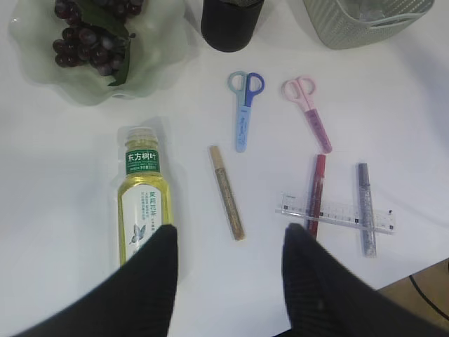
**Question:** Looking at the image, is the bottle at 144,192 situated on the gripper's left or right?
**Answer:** Pretty sure it's left.

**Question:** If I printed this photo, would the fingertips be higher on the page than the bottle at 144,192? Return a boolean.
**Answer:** False.

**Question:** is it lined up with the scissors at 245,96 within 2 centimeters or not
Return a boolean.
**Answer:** False

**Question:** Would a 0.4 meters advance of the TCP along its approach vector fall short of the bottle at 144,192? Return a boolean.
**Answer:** False

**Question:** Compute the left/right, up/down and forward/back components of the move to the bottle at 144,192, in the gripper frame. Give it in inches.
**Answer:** Go 4 inches left, 4 inches down and 10 inches forward.

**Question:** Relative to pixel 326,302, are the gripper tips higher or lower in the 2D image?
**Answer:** In the 2D image, the gripper tips appear higher than pixel 326,302.

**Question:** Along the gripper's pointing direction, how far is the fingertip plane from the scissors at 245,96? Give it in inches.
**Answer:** Around 16 inches to go.

